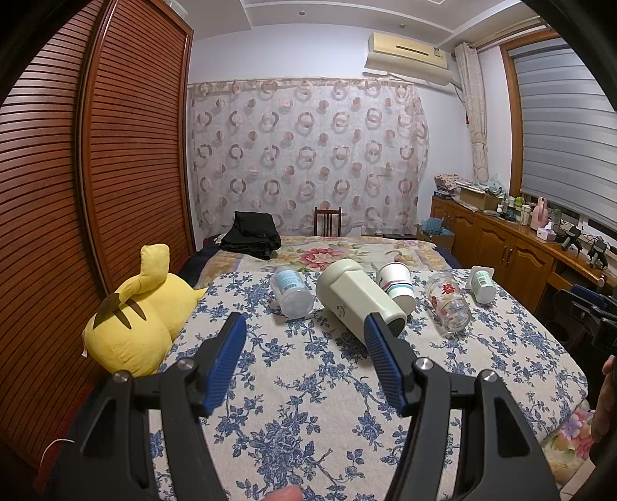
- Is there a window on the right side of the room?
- Yes, there is.
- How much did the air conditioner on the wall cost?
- The photo can't show what the air conditioner cost.
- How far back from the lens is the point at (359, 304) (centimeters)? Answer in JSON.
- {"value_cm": 30.3}
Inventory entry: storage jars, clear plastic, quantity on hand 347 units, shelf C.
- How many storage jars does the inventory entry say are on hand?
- The entry says 347 units are on hand.
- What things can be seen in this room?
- In view are a yellow plush toy, several containers on a flowered cloth, a patterned curtain, an air conditioner, wooden cabinets, a window blind and black gripper arms with blue pads.
